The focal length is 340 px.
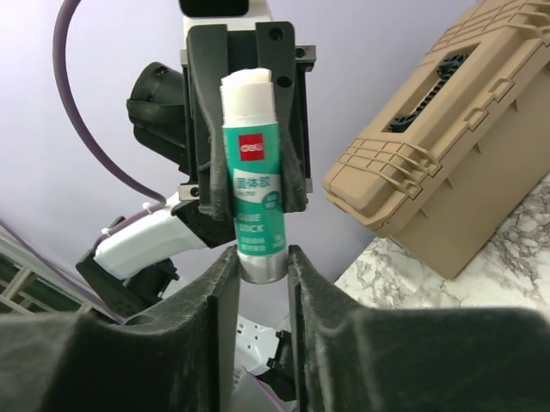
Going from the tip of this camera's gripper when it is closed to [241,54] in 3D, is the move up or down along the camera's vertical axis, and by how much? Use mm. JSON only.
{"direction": "up", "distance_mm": 105}

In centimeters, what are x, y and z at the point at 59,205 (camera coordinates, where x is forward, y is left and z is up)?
(72.8, 47.6, 0.6)

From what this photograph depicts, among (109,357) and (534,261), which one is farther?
(534,261)

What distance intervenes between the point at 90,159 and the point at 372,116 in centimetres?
62.5

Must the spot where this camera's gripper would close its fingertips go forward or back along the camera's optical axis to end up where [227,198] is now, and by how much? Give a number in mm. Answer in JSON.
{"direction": "back", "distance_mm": 30}

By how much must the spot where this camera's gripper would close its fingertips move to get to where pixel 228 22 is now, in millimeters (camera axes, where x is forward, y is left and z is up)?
(54, 24, 132)

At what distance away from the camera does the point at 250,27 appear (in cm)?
20.0

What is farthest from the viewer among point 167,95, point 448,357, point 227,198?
point 167,95

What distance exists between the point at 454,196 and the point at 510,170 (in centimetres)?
9.9

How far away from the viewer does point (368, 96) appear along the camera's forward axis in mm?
754

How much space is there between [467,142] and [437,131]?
4.1cm

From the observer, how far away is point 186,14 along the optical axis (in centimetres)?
20.2

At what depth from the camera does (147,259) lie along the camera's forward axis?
417 mm

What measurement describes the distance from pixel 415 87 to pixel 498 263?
0.309 metres

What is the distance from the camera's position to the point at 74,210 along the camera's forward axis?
0.734m

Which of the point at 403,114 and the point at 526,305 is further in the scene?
the point at 403,114

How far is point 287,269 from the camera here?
0.437ft

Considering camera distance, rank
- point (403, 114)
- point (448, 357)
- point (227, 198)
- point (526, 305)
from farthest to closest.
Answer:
point (403, 114) > point (526, 305) > point (227, 198) > point (448, 357)

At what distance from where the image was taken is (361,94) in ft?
2.466

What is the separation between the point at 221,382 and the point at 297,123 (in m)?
0.137

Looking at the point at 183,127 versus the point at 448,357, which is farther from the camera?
the point at 183,127

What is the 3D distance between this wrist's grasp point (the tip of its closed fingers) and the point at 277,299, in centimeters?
74.1

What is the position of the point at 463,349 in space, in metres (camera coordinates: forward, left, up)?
(0.031, -0.017, -0.013)

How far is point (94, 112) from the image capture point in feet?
2.248

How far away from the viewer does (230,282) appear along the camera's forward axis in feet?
0.382

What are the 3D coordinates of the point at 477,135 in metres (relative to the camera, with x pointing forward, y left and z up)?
(0.443, -0.265, 0.097)

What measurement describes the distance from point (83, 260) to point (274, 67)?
1.248 feet
